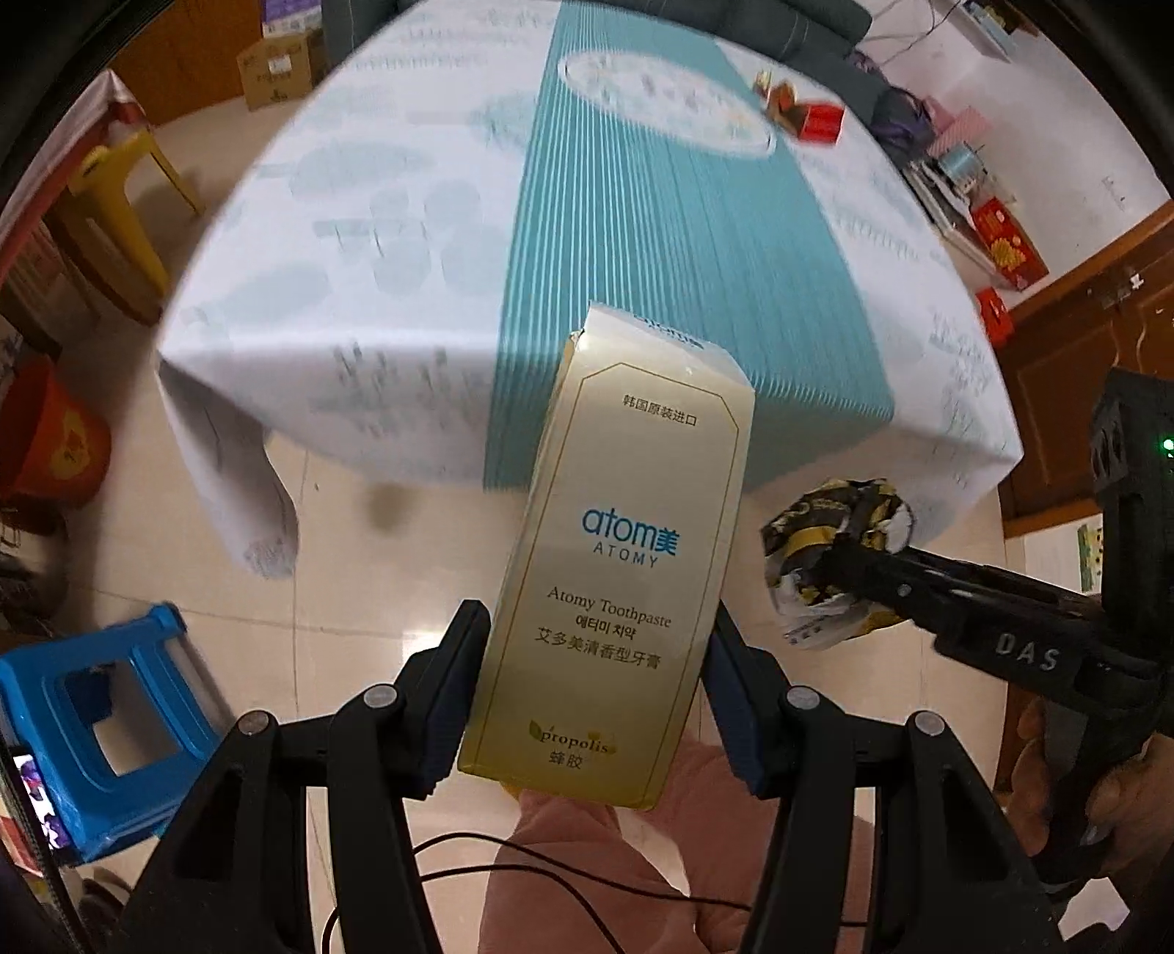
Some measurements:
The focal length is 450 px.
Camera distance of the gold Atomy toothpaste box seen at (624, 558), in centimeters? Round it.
Roughly 10 cm from the viewpoint.

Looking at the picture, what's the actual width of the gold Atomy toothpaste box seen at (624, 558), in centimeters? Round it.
5 cm, roughly.

